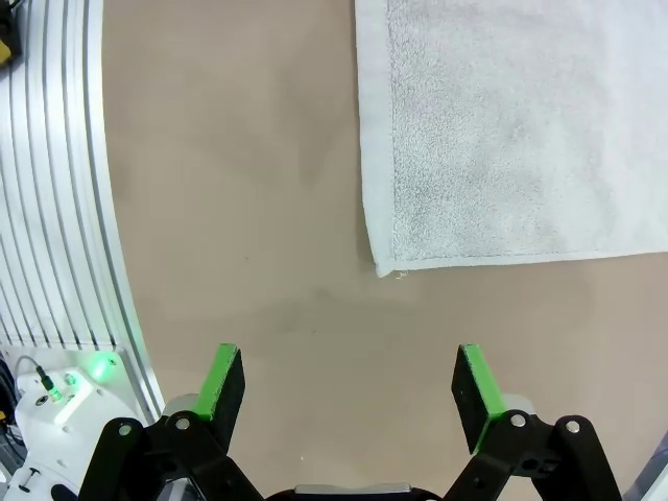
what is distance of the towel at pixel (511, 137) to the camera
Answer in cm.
Somewhere near 20.1 centimeters.
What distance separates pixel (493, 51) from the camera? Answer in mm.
Depth: 184 millimeters.
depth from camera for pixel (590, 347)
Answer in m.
Looks like 0.260 meters.
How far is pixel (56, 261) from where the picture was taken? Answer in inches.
Close to 14.2 inches.
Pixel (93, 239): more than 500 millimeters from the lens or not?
nope
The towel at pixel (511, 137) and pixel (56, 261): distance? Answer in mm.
The distance is about 470 millimeters.
